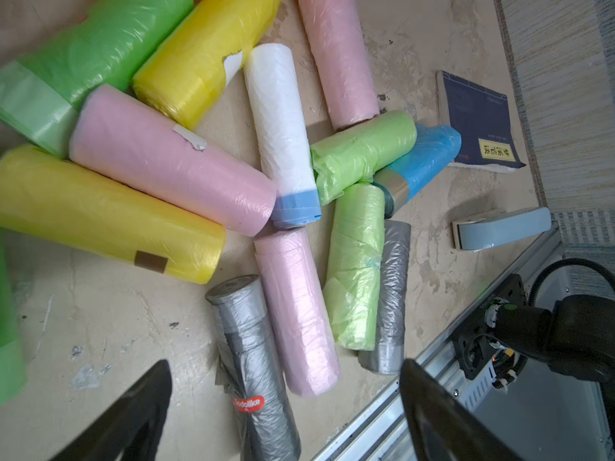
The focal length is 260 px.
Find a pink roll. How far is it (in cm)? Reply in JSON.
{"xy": [128, 143], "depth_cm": 15.6}
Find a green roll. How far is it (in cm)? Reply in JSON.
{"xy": [349, 156], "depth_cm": 23.2}
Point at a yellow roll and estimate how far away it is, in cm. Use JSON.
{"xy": [44, 197], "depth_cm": 13.8}
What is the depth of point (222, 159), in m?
0.181
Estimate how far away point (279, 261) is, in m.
0.208
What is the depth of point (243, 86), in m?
0.239
